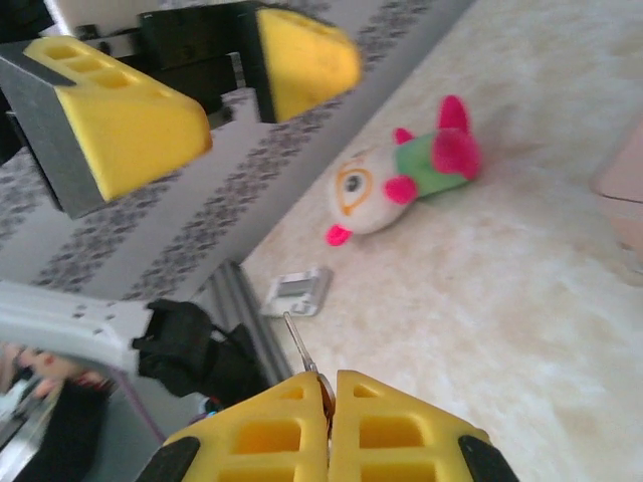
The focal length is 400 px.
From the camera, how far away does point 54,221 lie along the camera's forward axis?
631mm

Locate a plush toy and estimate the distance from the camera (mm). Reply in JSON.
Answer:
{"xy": [402, 181], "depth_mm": 432}

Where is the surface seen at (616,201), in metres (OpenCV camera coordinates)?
(0.172, -0.026, 0.229)

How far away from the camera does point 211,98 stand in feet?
0.71

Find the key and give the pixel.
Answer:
[299, 346]

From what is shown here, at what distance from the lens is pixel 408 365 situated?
36.1cm

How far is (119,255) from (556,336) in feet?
2.19

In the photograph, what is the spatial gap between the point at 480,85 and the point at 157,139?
20.99 inches

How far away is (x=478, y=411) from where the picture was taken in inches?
11.65

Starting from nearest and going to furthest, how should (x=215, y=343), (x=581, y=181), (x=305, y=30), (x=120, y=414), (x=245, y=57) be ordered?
(x=305, y=30), (x=245, y=57), (x=581, y=181), (x=215, y=343), (x=120, y=414)

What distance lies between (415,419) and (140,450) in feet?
2.10

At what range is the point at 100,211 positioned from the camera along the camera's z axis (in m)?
0.66

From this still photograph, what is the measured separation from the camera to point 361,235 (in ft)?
1.72

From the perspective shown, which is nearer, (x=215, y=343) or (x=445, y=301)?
(x=445, y=301)

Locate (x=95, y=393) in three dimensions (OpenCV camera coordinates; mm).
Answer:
(-434, 284, 752)

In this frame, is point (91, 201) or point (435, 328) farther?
point (435, 328)

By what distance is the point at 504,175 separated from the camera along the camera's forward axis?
0.42 metres

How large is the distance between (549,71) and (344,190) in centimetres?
27.9

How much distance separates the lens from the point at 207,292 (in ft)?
2.43
